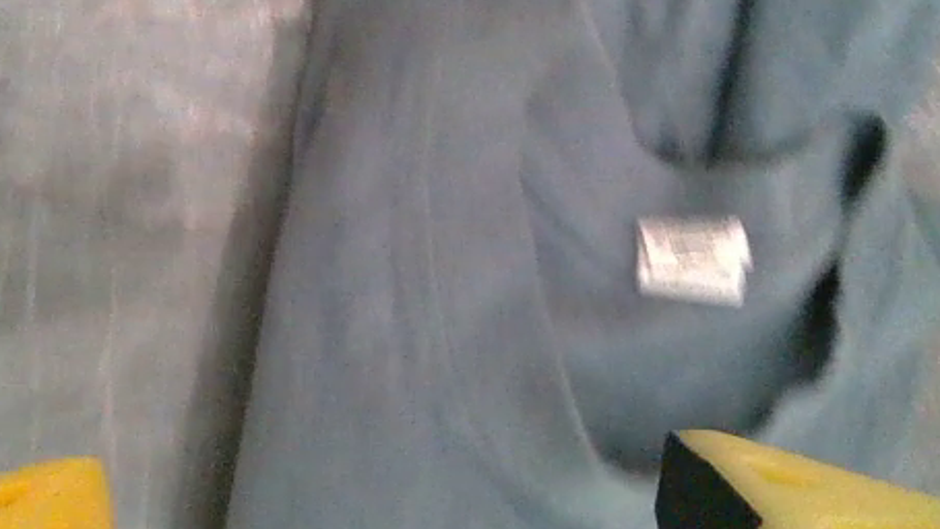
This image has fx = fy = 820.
Q1. Give the horizontal offset in the image from the fingertips to the small white printed care label at pixel (697,261).
A) 3.3 inches to the right
B) 3.3 inches to the left
A1. A

Q2. Project the fingertip-to-small white printed care label at pixel (697,261) vector onto the approach axis: how long is it?
A) 2.3 inches
B) 9.0 inches
C) 1.2 inches
D) 4.6 inches
A2. D

